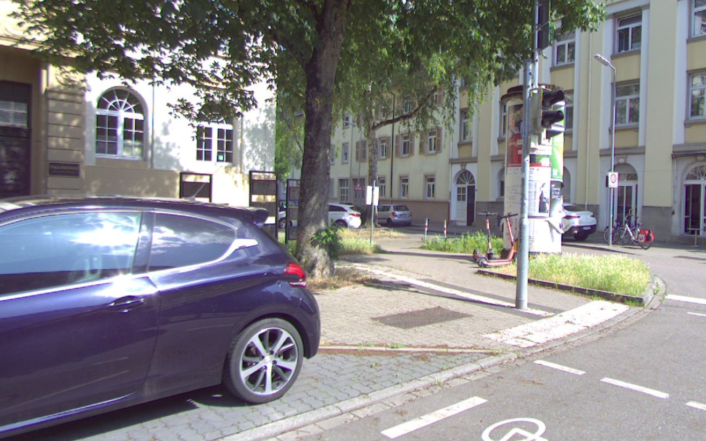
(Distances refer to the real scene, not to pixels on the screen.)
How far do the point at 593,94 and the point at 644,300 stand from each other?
20525 mm

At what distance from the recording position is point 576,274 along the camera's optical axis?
957cm

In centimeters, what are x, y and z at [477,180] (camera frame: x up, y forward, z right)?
(240, 3255, 781)

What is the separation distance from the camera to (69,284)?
3211mm

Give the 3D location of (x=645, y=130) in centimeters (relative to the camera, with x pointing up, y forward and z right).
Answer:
(405, 2363, 1364)

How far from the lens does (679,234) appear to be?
877 inches

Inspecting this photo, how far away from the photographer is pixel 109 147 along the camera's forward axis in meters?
18.5

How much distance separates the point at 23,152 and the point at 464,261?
13.8 metres

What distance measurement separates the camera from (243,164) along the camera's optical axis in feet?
68.9

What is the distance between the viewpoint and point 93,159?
17930mm

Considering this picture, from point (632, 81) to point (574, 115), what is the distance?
3.18m

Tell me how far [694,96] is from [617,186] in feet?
16.9

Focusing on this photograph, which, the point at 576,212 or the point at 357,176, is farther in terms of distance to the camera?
the point at 357,176

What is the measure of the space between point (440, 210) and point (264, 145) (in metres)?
17.6

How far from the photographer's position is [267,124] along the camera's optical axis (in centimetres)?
2148

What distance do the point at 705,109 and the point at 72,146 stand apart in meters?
25.8

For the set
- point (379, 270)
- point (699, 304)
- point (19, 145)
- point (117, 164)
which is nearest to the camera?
point (699, 304)

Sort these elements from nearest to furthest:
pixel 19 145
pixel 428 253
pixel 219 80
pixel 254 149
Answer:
1. pixel 219 80
2. pixel 428 253
3. pixel 19 145
4. pixel 254 149

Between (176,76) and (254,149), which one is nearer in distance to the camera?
(176,76)

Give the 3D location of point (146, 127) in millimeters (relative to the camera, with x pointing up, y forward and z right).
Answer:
(3125, 19074, -7117)

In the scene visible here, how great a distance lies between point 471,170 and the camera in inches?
1301

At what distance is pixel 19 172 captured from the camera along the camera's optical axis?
56.2 feet

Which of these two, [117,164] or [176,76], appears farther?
[117,164]
